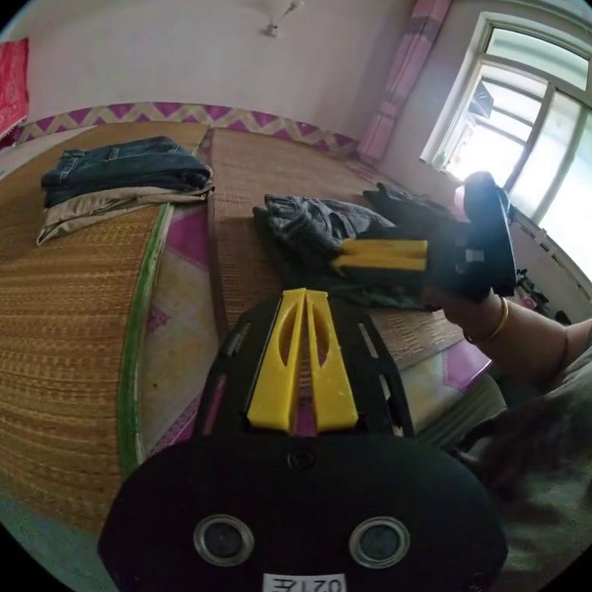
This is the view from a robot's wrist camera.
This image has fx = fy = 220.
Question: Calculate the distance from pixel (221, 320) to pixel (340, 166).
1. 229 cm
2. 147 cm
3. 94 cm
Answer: 2.

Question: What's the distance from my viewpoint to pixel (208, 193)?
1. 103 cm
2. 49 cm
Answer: 2.

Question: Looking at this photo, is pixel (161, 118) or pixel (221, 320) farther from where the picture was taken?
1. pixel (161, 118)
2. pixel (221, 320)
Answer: 1.

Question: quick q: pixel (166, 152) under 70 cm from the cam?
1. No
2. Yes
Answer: 2.

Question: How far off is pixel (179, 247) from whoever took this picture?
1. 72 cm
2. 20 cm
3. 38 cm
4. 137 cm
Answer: 3.

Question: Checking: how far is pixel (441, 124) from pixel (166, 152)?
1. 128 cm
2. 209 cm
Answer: 2.

